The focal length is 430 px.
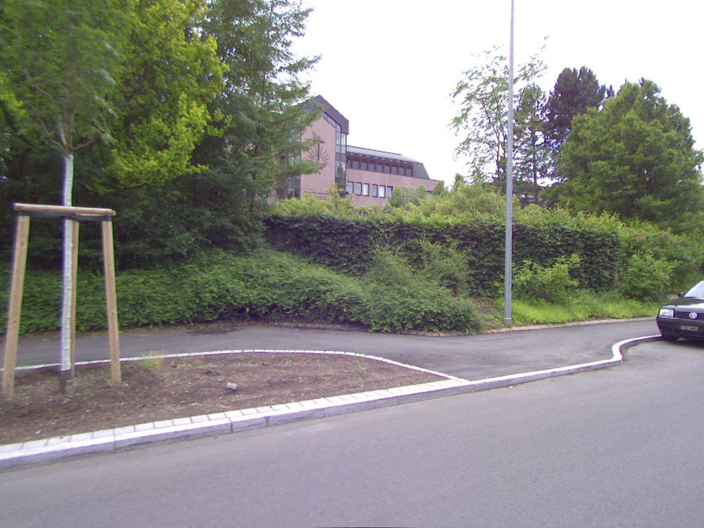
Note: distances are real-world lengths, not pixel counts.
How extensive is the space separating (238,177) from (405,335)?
17.3 feet

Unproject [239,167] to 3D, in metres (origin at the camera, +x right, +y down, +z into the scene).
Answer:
(-2.64, -2.17, 10.26)

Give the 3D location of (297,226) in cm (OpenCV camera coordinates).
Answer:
(-149, -99, 1192)

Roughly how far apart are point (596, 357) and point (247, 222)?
7.98 metres

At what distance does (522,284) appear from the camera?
1128cm

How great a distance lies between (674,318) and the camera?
8.68m

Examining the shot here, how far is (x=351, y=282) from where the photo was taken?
359 inches

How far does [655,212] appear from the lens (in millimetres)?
24401

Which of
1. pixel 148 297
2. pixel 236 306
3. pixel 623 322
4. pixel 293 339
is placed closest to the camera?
pixel 293 339

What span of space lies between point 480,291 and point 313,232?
186 inches

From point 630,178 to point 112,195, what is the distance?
980 inches

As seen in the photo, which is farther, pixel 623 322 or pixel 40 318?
pixel 623 322

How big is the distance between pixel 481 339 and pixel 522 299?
11.3ft

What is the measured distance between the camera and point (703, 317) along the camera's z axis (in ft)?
27.1

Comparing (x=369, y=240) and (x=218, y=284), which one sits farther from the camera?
(x=369, y=240)

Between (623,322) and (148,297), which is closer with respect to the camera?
(148,297)

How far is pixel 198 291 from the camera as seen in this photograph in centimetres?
883

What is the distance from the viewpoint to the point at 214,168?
33.5 feet

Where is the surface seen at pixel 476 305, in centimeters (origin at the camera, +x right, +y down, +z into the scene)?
(308, 98, 1057)

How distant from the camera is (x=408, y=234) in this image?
11683mm

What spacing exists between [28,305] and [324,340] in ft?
16.8

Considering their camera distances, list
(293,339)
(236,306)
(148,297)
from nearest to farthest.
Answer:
(293,339)
(148,297)
(236,306)

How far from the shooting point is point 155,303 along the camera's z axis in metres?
8.61
